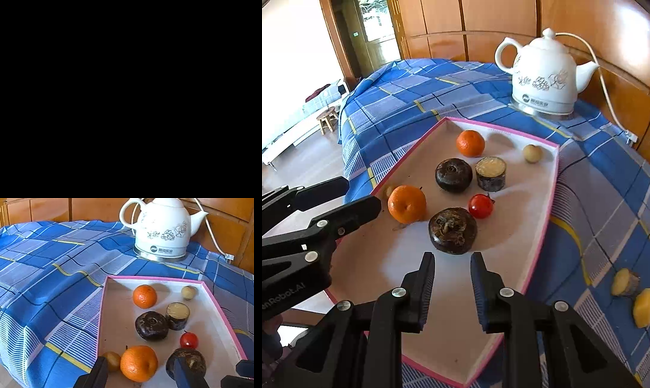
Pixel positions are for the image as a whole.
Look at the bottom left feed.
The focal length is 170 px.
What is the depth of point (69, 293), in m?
0.27
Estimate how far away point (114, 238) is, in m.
0.48
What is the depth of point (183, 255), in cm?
44.0
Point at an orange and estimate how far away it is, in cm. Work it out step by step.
Position in the image: (139, 363)
Edge pixels: (138, 345), (140, 382)
Apparent span = √((140 - 138)² + (382 - 345)²) = 37 px
Real span ≈ 4.0 cm
Depth = focal length · real span / apparent span = 170 · 4.0 / 37 = 18.4 cm
